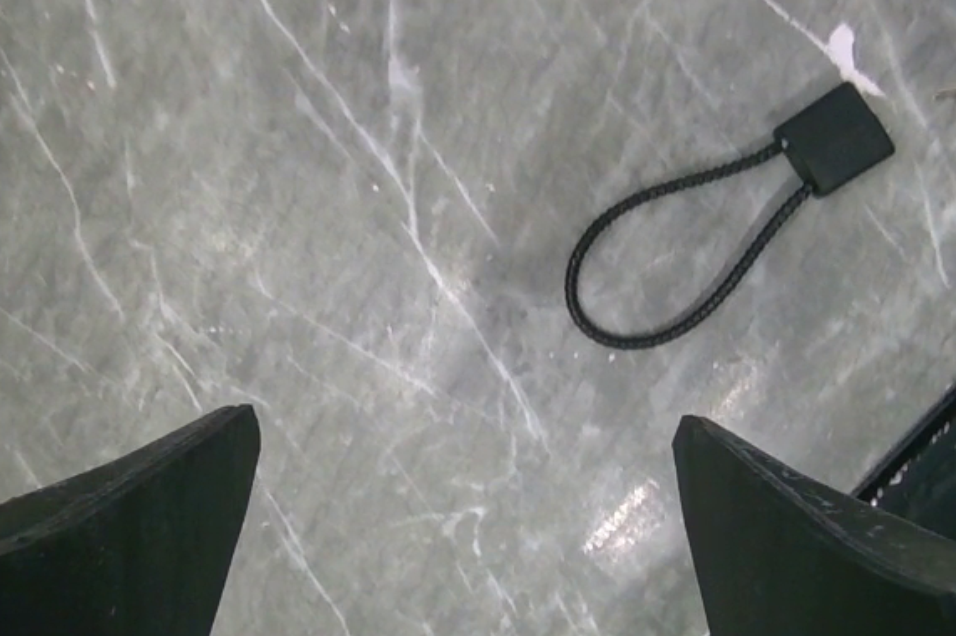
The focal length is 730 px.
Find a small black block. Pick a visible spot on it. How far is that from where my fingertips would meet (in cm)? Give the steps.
Where the fingertips would meet: at (465, 427), depth ≈ 14.9 cm
Small black block: at (834, 138), depth ≈ 27.3 cm
Forward = object depth − fingertip depth = 27.3 − 14.9 = 12.4 cm
Right of the fingertips ≈ 13.5 cm
Down from the fingertips ≈ -9.5 cm
Distance = √(forward² + right² + down²) = √(12.4² + 13.5² + (-9.5)²) = 20.6 cm
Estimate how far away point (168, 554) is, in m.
0.109
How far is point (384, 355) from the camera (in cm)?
32.7
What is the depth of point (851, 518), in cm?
9.3
